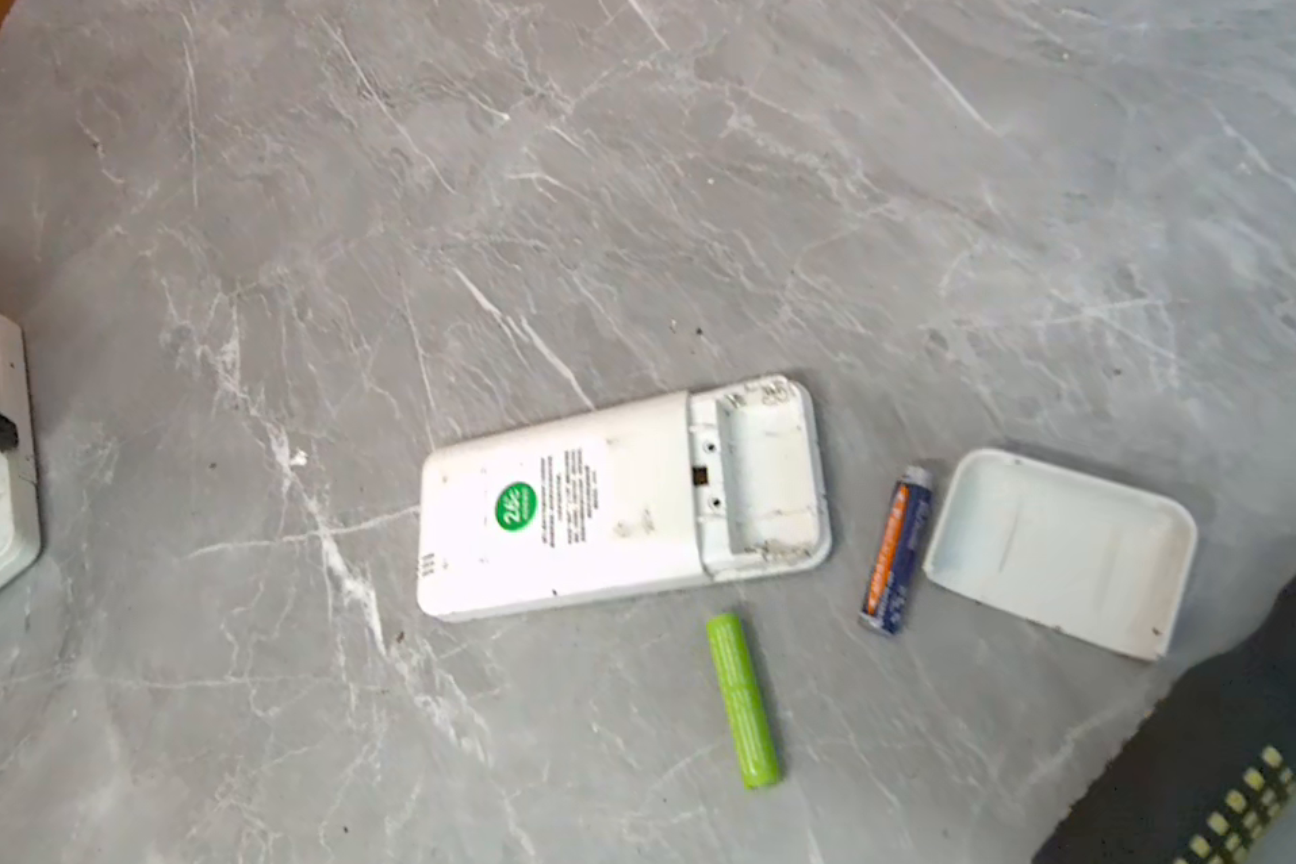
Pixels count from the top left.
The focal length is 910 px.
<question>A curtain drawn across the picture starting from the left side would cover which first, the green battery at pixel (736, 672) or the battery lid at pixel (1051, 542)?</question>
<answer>the green battery</answer>
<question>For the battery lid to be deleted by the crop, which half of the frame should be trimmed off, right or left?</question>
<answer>right</answer>
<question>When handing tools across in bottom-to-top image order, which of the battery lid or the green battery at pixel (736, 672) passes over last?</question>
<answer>the battery lid</answer>
